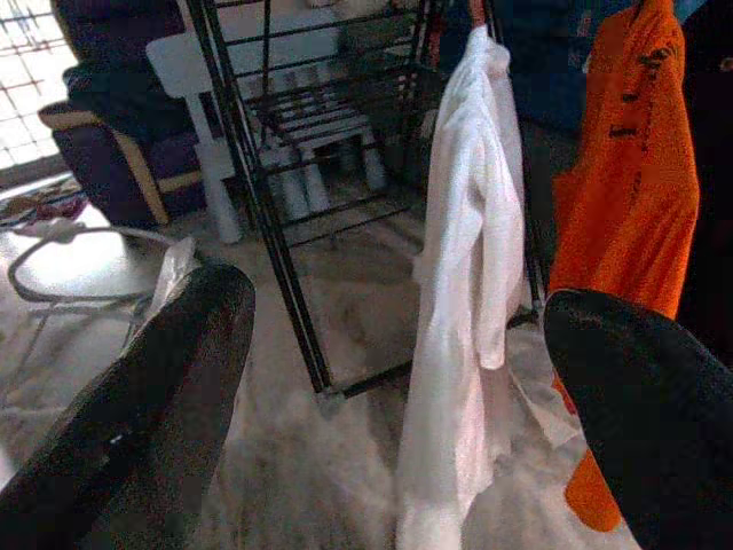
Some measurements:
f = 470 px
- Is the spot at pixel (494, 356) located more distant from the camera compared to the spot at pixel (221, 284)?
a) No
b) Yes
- b
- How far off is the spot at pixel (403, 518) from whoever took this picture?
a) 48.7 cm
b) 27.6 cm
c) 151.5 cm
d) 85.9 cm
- a
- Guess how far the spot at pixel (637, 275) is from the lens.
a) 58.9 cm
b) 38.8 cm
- b
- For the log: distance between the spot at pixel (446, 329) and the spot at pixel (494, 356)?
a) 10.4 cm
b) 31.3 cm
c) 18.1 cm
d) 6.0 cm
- d
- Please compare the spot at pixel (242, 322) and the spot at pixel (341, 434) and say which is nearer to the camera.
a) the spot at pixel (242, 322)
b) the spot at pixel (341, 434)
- a
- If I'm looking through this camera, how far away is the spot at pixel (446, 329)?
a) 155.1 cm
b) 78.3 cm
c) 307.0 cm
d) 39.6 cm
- d
